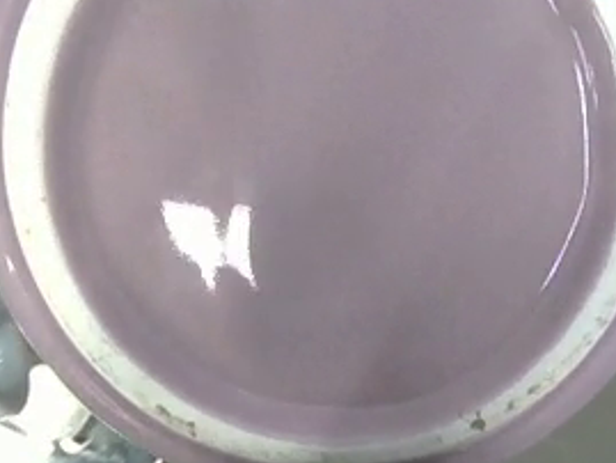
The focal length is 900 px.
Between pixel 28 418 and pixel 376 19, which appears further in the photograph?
pixel 28 418

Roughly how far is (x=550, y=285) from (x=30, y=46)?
0.061m

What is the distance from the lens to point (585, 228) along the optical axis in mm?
98

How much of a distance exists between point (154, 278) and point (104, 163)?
14 mm

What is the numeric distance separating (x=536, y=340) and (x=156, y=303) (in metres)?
0.043

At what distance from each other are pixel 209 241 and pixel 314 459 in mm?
27

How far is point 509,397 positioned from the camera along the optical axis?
0.098 metres

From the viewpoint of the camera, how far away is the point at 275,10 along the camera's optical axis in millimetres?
98

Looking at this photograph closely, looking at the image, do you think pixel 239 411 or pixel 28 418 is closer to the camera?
pixel 239 411

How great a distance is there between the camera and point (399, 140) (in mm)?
99

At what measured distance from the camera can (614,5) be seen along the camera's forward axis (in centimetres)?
9.6

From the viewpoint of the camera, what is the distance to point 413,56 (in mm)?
98

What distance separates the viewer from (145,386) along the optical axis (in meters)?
0.100

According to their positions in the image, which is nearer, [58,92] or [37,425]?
[58,92]

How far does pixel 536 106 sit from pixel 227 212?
0.116ft

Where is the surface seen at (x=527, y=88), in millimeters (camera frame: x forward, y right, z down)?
(98, 24, -15)

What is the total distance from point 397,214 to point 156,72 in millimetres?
30

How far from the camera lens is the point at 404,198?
99 mm

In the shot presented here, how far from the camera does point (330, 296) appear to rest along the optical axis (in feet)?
0.328

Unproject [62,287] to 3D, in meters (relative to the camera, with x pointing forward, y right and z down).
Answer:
(0.100, -0.027, 0.006)

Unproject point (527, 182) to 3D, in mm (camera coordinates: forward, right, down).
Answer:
(98, 24, -5)
